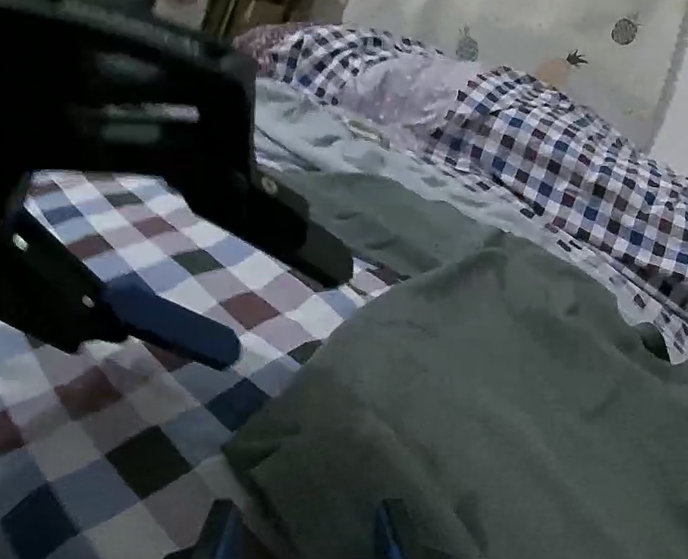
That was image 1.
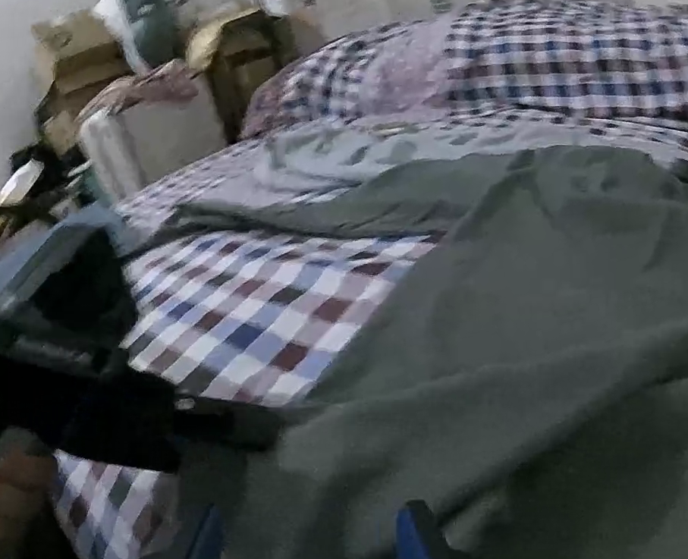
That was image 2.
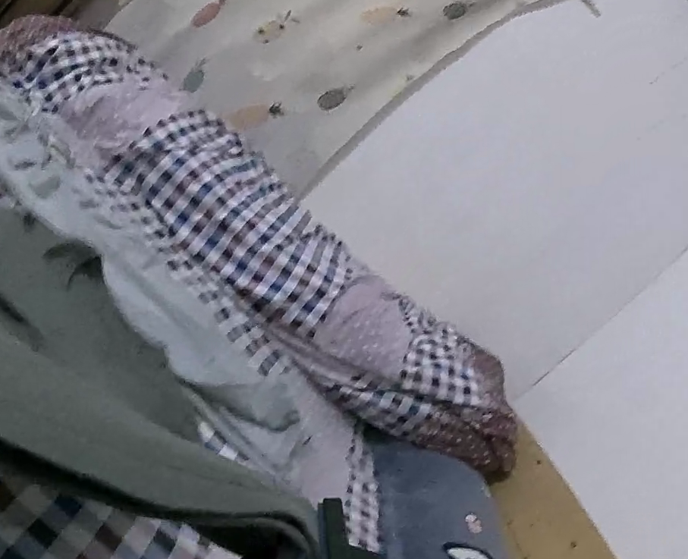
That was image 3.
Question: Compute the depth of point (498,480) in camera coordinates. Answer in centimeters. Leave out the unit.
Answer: 126.4

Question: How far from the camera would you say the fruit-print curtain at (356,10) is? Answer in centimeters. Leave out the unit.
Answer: 153.2

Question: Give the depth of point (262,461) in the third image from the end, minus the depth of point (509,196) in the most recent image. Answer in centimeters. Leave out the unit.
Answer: -146.5

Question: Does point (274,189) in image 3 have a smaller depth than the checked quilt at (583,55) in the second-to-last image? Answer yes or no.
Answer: No

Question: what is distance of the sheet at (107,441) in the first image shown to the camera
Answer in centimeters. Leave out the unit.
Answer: 15.0

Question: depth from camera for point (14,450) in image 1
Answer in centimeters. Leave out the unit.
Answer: 13.6

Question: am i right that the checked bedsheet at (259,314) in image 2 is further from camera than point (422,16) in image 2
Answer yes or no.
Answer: No

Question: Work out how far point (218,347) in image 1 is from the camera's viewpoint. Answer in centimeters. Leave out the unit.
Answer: 17.1

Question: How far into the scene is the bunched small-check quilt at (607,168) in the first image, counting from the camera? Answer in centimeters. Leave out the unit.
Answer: 76.8

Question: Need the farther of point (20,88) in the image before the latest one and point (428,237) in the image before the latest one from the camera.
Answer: point (20,88) in the image before the latest one

